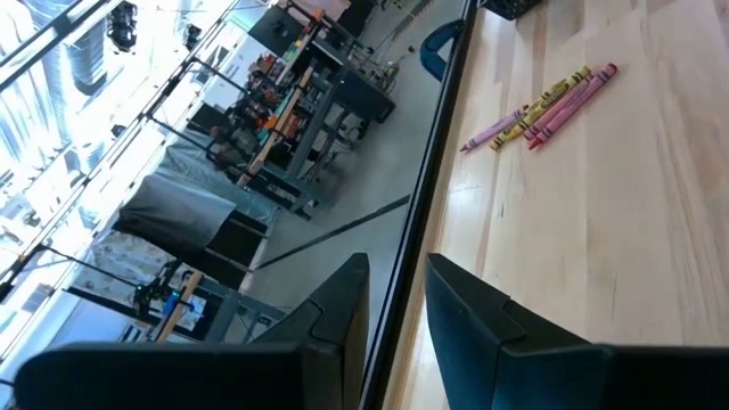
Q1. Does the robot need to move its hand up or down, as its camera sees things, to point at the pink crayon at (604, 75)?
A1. Up.

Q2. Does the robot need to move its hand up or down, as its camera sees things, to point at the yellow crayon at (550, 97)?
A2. Up.

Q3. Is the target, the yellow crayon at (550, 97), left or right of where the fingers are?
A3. Right.

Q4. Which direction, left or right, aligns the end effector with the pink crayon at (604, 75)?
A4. Right.

